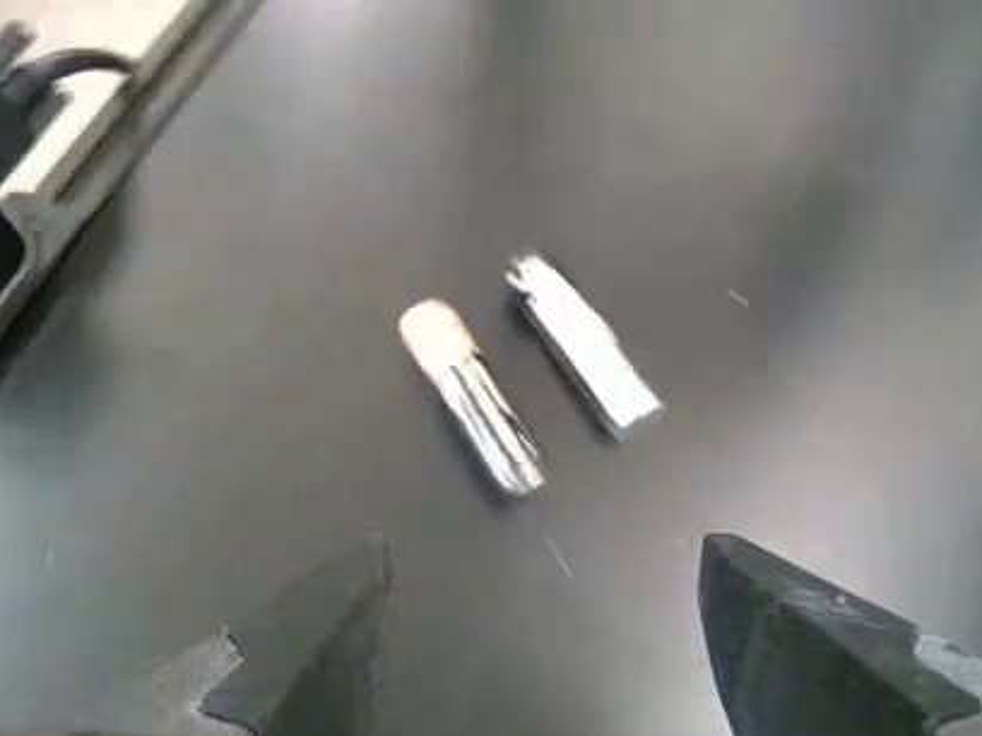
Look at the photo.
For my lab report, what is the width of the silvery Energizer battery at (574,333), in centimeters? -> About 1.5 centimeters.
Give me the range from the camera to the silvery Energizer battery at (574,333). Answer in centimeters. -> Depth: 19.2 centimeters.
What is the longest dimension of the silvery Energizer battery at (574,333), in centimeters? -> I make the silvery Energizer battery at (574,333) about 5.4 centimeters.
